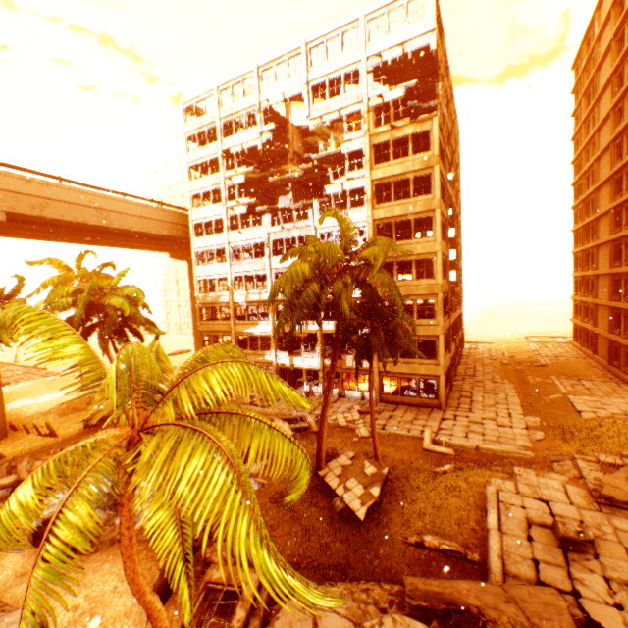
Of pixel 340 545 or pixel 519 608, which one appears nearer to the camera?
pixel 519 608

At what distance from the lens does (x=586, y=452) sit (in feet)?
49.2

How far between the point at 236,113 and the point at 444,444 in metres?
32.8

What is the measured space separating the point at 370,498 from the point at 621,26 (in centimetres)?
4277

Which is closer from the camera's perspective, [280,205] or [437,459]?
[437,459]

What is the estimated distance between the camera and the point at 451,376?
2758cm

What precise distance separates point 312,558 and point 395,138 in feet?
84.1

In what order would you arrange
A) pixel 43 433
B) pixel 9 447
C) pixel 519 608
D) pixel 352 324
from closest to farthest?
1. pixel 519 608
2. pixel 352 324
3. pixel 9 447
4. pixel 43 433

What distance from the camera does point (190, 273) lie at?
153 ft

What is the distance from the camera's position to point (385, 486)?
14.4 metres

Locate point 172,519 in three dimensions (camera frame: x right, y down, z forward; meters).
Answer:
(-1.92, 2.78, 4.25)

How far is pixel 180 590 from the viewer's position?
163 inches

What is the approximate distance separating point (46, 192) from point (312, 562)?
103 feet

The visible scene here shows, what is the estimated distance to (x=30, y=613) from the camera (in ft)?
11.2

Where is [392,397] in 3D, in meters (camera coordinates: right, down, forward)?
(6.25, 6.73, 25.17)

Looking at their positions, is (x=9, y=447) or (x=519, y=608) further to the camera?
(x=9, y=447)

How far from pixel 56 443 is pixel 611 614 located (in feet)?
105

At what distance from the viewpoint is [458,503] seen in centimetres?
1231

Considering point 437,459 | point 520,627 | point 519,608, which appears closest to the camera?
point 520,627

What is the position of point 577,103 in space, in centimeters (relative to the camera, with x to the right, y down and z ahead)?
(3238, -2587, 3859)

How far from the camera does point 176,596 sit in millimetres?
9250

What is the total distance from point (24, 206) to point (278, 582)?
31893mm

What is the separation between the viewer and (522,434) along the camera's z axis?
19.0 m
